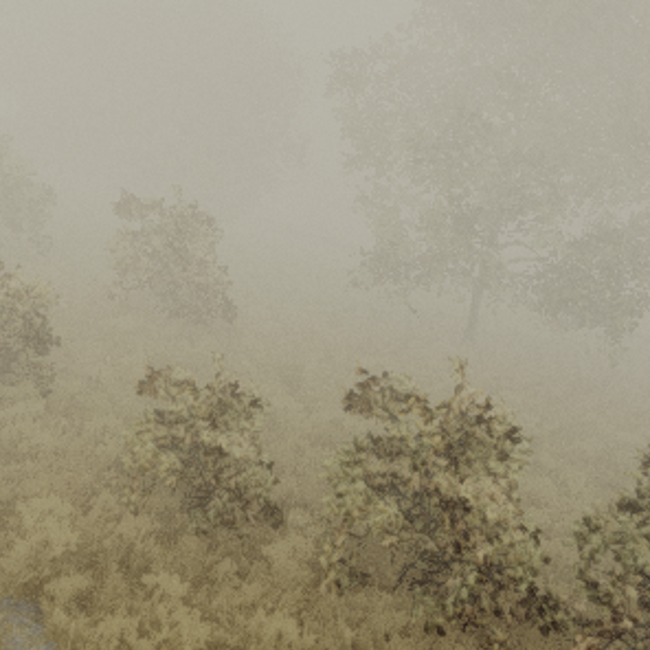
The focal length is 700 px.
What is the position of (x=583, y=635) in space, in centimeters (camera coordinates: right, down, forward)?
(265, 312, 734)

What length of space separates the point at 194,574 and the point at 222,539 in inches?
41.0

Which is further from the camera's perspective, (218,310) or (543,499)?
(218,310)

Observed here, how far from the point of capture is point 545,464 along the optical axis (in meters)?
14.6

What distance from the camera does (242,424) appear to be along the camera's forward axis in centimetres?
913

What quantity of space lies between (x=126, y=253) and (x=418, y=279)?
8751mm

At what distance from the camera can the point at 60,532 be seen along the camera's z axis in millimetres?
7551

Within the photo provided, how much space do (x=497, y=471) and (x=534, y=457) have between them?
721 centimetres

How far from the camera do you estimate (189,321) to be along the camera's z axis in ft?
61.4

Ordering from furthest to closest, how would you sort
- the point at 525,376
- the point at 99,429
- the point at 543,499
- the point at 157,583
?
the point at 525,376
the point at 543,499
the point at 99,429
the point at 157,583

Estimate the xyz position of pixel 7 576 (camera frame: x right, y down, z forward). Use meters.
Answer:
(-3.05, 2.40, 7.26)

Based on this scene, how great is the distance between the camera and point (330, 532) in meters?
9.42

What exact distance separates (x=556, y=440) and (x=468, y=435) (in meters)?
9.57

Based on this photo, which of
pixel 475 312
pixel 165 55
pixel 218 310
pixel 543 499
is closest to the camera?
pixel 543 499

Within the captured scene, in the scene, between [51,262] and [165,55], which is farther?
[165,55]

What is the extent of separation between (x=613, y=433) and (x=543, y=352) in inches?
469

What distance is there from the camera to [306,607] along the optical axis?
26.2ft

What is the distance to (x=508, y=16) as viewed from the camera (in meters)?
21.1

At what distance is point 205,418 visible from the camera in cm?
911

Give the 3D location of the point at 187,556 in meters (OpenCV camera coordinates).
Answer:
(-1.48, 2.50, 8.08)

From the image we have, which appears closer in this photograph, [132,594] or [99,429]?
[132,594]
